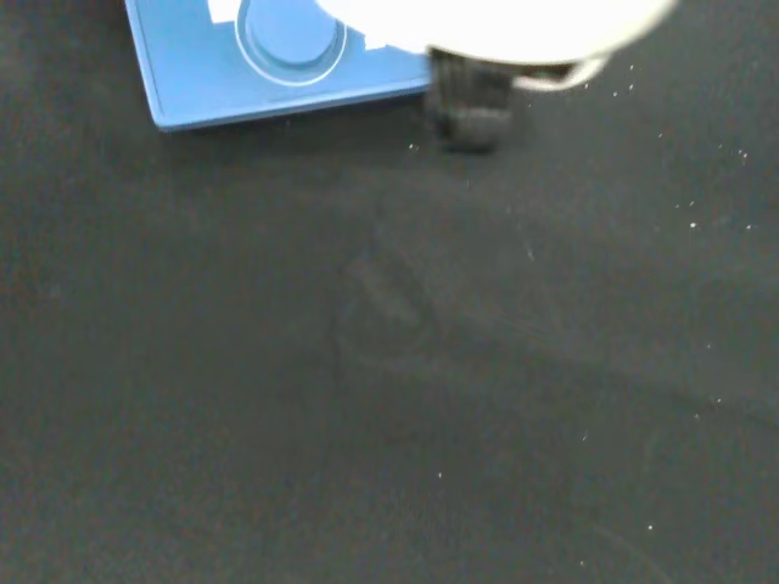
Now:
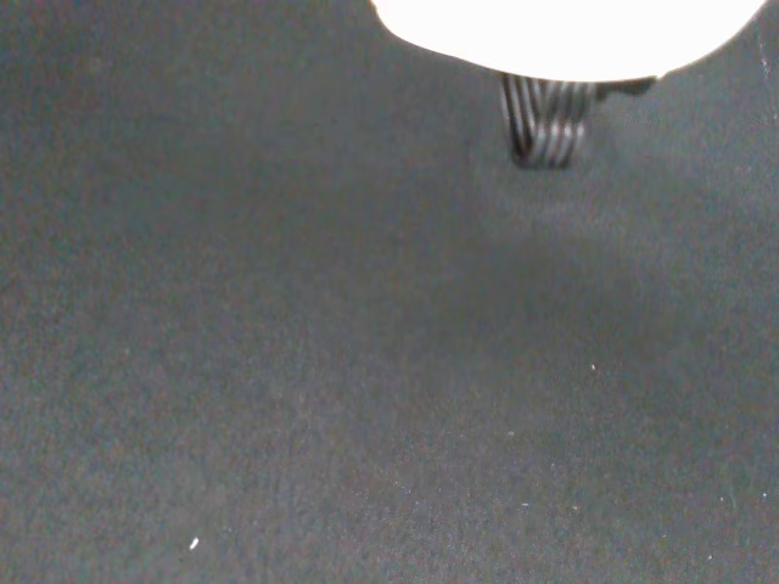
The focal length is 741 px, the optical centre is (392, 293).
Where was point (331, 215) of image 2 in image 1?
[234, 382]
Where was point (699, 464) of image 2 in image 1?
[527, 546]
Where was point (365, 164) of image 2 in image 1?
[257, 343]
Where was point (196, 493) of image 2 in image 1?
out of view
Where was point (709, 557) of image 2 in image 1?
out of view
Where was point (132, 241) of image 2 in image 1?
[80, 416]
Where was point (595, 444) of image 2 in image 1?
[448, 539]
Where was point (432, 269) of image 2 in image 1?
[312, 415]
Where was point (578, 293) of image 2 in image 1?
[422, 423]
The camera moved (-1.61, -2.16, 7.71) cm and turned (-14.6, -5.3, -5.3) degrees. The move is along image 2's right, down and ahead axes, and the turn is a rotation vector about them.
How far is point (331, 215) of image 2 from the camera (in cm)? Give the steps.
In image 1: (234, 382)
Lens distortion: small
With the camera's turn undone = (234, 382) rotated by (14.6, 5.3, 5.3) degrees = (306, 181)
Parallax in y = 181 − 215 = -34 px
Pixels from centre = 181 − 293 = -112 px
Depth = (focal length × move down − pixels from centre × move ahead) / parallax = (741 × (-2.16) − (-112) × 7.71) / (-34) = (-1600.56 − (-863.52)) / (-34) = -737.04 / (-34) = 21.7 cm
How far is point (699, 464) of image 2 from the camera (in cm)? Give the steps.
In image 1: (527, 546)
Lens distortion: small
With the camera's turn undone = (527, 546) rotated by (14.6, 5.3, 5.3) degrees = (575, 365)
Parallax in x = 575 − 699 = -124 px
Pixels from centre = 575 − 392 = 183 px
Depth = (focal length × move right − pixels from centre × move ahead) / parallax = (741 × (-1.61) − 183 × 7.71) / (-124) = (-1193.01 − 1410.93) / (-124) = -2603.94 / (-124) = 21.0 cm
